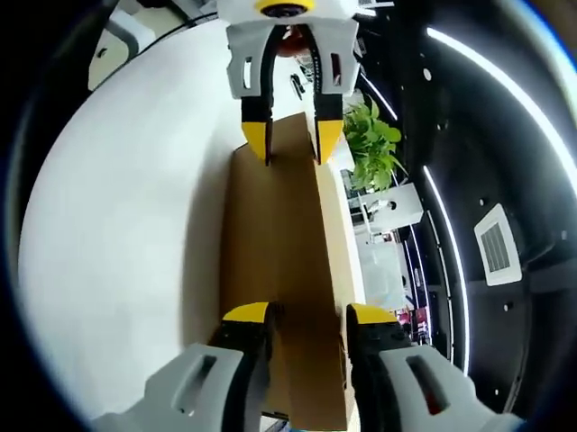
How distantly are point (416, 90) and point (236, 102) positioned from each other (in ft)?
13.152

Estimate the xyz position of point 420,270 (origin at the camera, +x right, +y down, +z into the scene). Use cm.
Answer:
(353.0, 151.5, 471.9)

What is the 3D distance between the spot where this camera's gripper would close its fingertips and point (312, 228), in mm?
50

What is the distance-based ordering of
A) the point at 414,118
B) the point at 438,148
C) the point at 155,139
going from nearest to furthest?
the point at 155,139 → the point at 438,148 → the point at 414,118

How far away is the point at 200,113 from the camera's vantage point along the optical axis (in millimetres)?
186

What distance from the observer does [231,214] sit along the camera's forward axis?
0.611ft

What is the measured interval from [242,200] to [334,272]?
0.115 m

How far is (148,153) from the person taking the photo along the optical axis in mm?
117

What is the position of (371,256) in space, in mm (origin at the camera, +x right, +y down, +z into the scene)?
(441, 230, 1129)

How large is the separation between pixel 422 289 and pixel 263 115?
607.1cm

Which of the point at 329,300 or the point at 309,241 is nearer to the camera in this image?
the point at 329,300

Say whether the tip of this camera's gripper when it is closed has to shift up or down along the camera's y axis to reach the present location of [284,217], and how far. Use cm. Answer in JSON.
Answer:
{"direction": "up", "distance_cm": 5.7}

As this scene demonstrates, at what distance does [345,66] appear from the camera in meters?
0.116

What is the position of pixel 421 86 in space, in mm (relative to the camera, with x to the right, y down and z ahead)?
(2188, -2438, 2307)

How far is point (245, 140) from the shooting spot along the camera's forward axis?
27.2 centimetres

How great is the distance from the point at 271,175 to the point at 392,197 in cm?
561.6

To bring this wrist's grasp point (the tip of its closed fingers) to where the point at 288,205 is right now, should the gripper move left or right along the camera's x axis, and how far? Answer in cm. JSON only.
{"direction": "left", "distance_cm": 2.2}

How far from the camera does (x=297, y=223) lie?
14.1 centimetres

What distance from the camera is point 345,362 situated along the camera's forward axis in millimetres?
92

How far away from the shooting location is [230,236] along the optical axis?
0.175 metres

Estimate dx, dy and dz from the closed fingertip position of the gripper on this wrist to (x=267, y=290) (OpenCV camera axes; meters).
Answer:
(-0.036, -0.004, 0.002)

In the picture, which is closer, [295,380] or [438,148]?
[295,380]

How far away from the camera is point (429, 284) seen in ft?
14.653

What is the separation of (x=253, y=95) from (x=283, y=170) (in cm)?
7.5

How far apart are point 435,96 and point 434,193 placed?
229.1cm

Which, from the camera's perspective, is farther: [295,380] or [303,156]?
[303,156]

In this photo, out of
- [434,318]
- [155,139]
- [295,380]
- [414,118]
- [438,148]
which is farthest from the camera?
[434,318]
